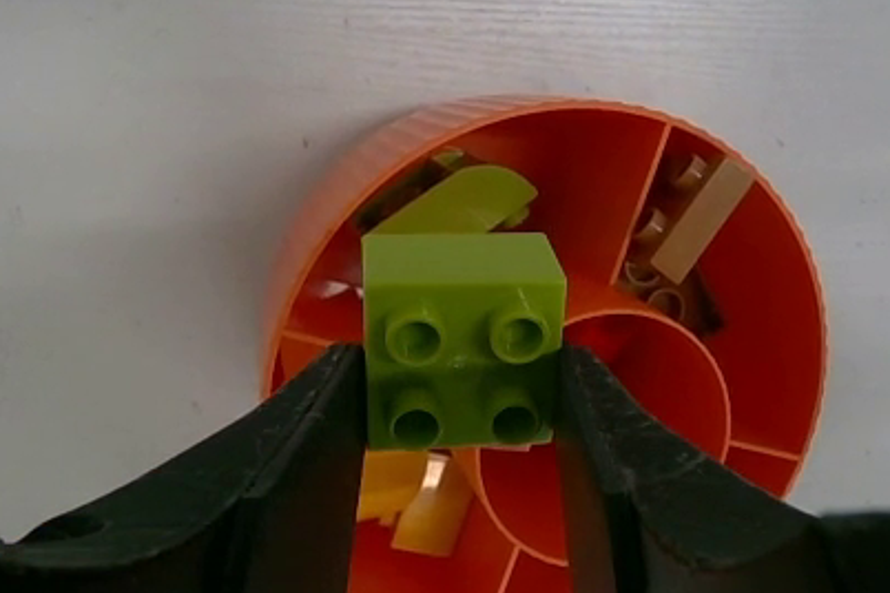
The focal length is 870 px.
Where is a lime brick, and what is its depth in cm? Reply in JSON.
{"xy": [466, 339], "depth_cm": 13.7}
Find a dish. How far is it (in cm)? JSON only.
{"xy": [784, 357], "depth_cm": 24.5}
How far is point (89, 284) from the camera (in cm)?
26.8
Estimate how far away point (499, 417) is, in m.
0.143
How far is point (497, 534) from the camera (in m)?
0.230
